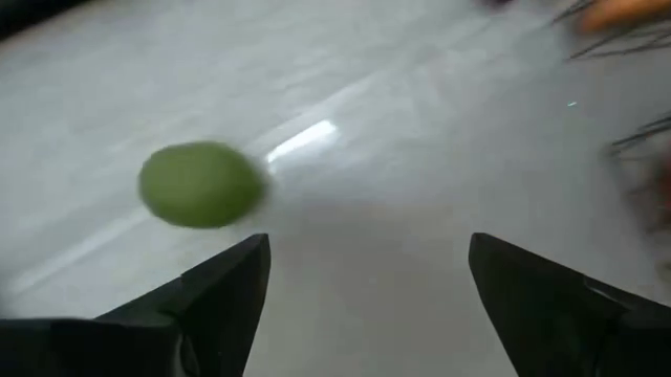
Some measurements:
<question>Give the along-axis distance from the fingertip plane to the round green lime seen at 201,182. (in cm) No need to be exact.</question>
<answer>About 5 cm.</answer>
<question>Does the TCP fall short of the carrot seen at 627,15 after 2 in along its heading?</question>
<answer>Yes.</answer>
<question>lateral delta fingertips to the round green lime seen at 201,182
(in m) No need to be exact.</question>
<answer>Left by 0.07 m.</answer>
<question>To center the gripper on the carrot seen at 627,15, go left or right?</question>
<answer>Right.</answer>
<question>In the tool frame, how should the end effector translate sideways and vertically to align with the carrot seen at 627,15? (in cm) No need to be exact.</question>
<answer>Right by 16 cm, then up by 9 cm.</answer>
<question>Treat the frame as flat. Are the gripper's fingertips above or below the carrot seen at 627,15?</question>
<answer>Below.</answer>
